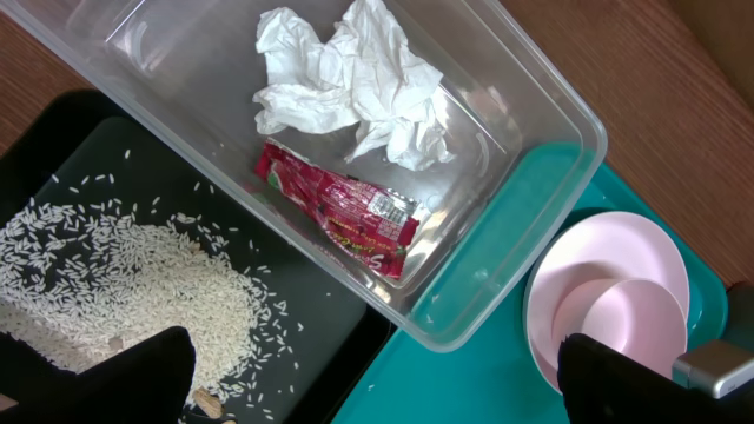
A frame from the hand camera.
### With 10cm more along my pointing direction, would I still be short of the tub located at (554, 130)?
Yep

### How far must the arm move sideways so the gripper is aligned with the tub located at (554, 130)?
12.8cm right

